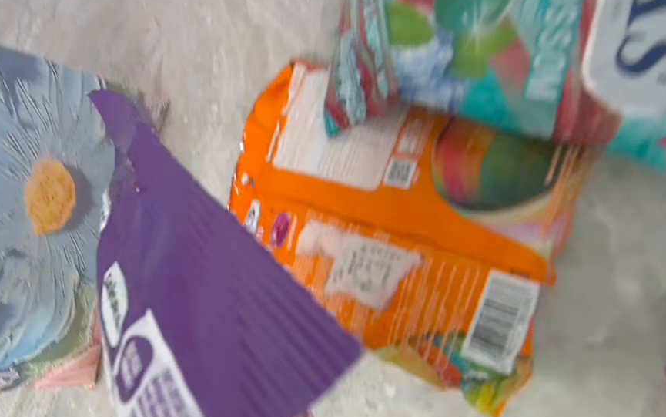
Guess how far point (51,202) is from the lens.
9.0 inches

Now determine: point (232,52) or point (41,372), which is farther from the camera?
point (232,52)

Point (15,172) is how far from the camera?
8.2 inches

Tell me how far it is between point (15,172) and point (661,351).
10.6 inches

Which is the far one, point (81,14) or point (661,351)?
point (81,14)

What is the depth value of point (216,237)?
3.3 inches

